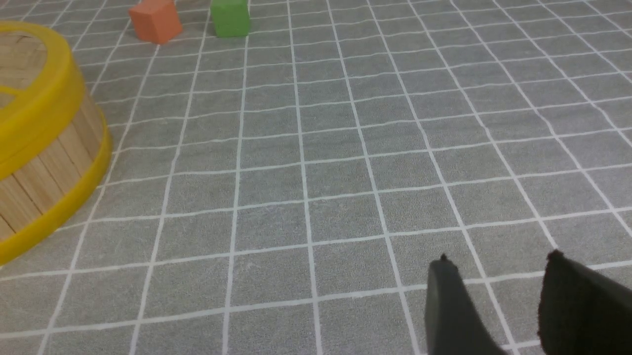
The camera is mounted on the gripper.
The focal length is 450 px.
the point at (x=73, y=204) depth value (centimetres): 31.2
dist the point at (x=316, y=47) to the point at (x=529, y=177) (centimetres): 26.0
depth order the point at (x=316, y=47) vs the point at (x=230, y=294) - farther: point at (x=316, y=47)
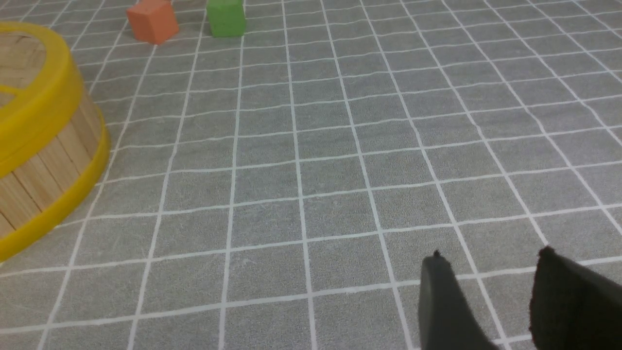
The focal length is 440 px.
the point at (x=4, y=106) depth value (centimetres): 26.6
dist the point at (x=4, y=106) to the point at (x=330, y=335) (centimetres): 23.5
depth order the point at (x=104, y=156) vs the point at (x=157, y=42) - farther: point at (x=157, y=42)
